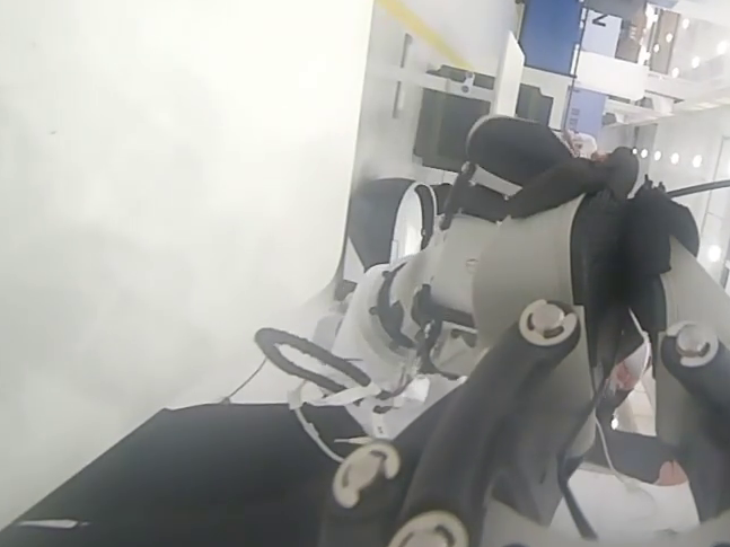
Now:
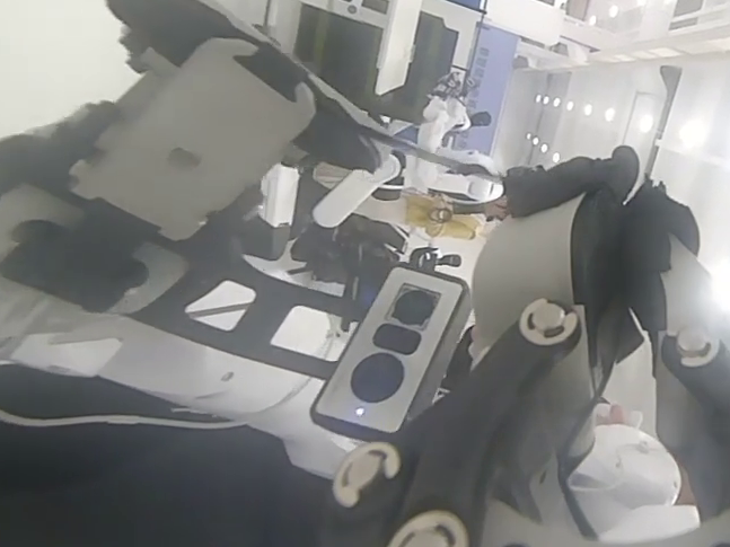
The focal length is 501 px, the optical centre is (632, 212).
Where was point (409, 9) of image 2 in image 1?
[511, 82]
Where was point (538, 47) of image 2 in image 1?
[625, 103]
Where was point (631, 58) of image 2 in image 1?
[715, 104]
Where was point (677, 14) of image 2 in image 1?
out of view
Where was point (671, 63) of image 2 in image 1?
out of view
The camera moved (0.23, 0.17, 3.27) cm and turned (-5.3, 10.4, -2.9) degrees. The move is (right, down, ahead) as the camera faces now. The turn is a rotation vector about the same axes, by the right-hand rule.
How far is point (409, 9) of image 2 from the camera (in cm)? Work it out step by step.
Same point in image 1: (511, 82)
Lens distortion: small
Without the rotation = (511, 82) rotated by (5.3, -10.4, 2.9) degrees = (412, 12)
Disparity in x = 412 - 409 = 3 px, too small to triangulate
Estimated depth ≈ 215.7 cm
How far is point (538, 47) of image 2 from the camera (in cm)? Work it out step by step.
Same point in image 1: (625, 103)
Lens distortion: small
Without the rotation = (625, 103) rotated by (5.3, -10.4, 2.9) degrees = (538, 48)
Disparity in y = 48 - 47 = 1 px, too small to triangulate
Estimated depth ≈ 675.8 cm
